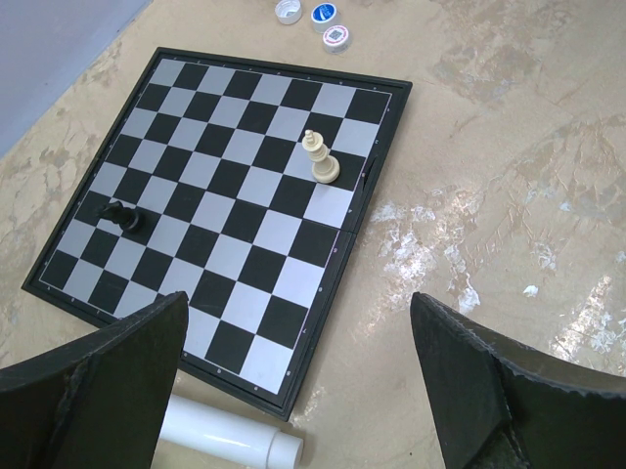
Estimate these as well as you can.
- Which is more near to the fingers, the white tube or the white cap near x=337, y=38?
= white tube
